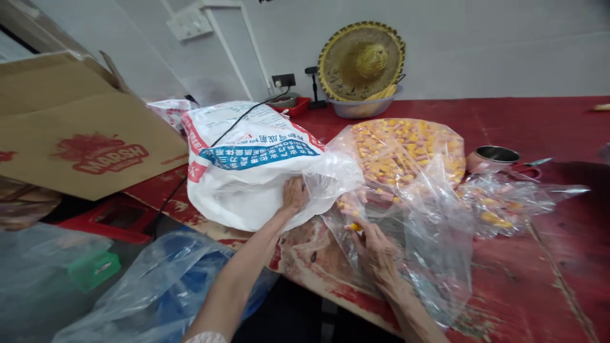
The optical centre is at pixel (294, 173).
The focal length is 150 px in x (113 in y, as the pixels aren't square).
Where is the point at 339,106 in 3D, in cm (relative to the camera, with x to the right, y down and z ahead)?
(23.3, -45.5, 76.4)

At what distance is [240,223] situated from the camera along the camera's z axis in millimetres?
388

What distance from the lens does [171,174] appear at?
27.77 inches

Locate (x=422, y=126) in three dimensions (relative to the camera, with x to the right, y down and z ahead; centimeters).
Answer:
(40.9, -19.7, 47.3)

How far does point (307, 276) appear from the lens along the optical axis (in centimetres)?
32.0

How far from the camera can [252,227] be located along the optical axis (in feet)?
1.279

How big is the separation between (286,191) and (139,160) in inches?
27.59

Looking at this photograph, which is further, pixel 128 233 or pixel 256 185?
pixel 128 233

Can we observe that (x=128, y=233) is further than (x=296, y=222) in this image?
Yes

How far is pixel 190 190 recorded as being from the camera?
0.416m

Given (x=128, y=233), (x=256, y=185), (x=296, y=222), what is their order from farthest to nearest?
(x=128, y=233)
(x=256, y=185)
(x=296, y=222)

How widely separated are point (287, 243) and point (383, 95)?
0.950m

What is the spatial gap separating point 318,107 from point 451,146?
844 millimetres

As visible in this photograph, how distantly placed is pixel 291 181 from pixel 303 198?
0.255 feet

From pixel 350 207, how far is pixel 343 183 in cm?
9.0

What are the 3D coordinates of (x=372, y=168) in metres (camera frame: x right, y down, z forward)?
(0.253, -0.019, 0.480)

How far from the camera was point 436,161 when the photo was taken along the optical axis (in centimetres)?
39.8

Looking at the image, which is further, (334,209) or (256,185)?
(256,185)

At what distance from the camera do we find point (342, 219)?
395 mm

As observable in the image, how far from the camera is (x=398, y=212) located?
377 millimetres

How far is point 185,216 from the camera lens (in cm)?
50.4

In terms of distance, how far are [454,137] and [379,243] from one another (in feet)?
1.559

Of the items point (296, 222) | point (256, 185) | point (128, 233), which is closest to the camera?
point (296, 222)
